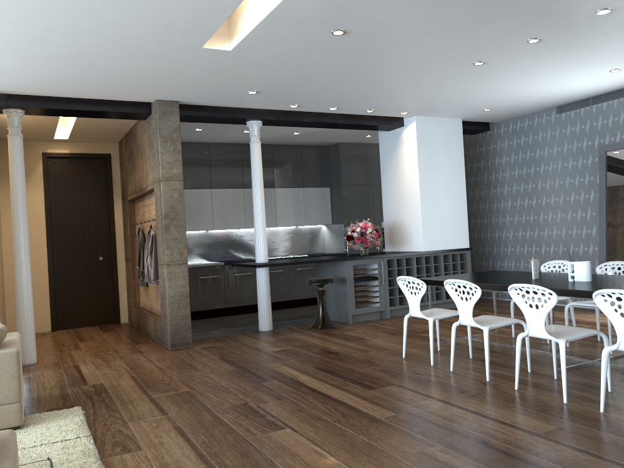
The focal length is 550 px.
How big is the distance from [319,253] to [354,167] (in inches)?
72.8

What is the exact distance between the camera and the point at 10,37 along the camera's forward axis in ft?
14.5

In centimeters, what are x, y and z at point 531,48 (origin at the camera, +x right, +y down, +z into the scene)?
(217, -183, 548)

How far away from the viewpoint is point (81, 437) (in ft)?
12.1

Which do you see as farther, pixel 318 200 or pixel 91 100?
pixel 318 200

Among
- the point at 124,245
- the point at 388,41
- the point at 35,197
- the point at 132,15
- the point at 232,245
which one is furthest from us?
the point at 232,245

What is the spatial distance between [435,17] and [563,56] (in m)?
2.06

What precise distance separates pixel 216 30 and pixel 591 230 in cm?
605

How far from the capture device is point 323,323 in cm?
749

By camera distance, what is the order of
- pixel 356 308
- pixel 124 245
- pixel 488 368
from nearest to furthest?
pixel 488 368 → pixel 356 308 → pixel 124 245

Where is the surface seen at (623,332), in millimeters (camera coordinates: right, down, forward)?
(1968, 623, 3503)

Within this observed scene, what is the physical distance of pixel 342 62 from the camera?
5.57 meters

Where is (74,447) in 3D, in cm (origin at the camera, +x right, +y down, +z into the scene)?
(-150, 135, 349)

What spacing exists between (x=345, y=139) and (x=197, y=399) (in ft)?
21.8

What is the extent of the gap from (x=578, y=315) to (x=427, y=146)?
321 centimetres

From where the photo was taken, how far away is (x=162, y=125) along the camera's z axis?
6621mm

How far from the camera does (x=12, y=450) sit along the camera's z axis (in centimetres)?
194

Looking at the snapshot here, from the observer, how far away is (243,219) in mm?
9914

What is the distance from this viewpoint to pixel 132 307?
8760 mm

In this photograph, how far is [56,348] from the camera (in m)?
7.14

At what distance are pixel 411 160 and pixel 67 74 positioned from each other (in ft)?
16.5

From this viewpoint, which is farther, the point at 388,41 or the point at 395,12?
the point at 388,41

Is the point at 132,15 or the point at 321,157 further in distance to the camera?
the point at 321,157
